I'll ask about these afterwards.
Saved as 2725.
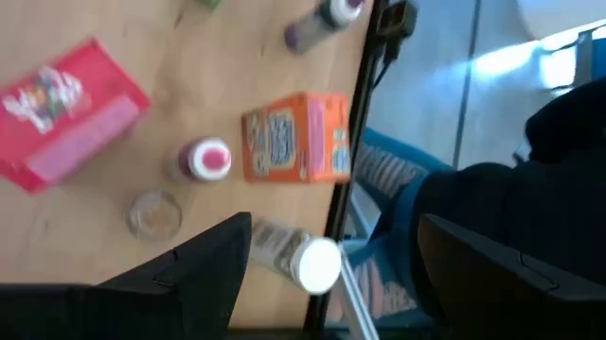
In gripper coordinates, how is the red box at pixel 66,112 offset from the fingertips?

The move is 4.9 inches to the left, 1.3 inches up and 2.0 inches forward.

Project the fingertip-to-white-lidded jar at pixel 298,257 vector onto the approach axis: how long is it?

Looks like 4.5 inches.

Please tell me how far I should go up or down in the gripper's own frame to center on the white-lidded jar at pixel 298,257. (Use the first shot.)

Looks like 3.7 inches down.

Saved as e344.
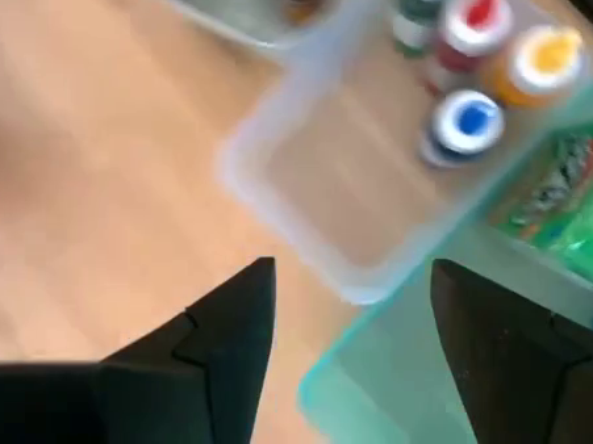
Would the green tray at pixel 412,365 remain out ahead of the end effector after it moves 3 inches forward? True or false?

true

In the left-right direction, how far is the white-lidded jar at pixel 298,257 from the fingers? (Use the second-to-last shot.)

Around 0.6 inches to the left.

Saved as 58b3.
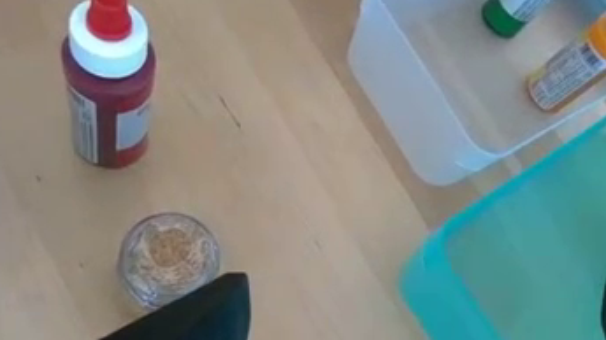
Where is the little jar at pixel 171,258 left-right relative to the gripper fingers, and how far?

Roughly 3.7 inches to the left.

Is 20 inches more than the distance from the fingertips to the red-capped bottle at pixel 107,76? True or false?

true

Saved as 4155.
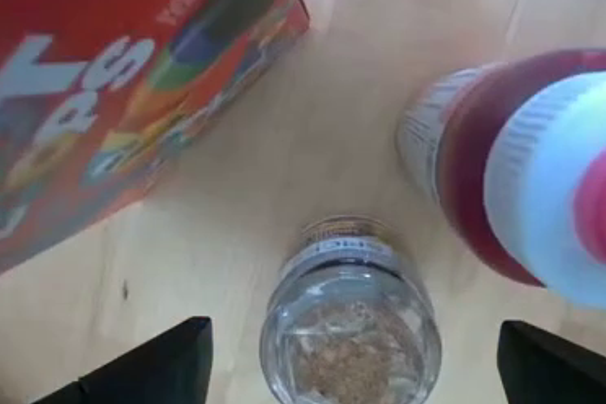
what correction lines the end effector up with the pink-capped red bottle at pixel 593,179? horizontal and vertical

Roughly 0.8 inches to the right and 1.7 inches up.

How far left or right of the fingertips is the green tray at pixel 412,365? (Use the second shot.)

Something like 2.2 inches to the right.

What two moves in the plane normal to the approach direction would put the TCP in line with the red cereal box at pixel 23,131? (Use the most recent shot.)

Needs 1.5 inches to the left and 1.9 inches up to point at the red cereal box at pixel 23,131.

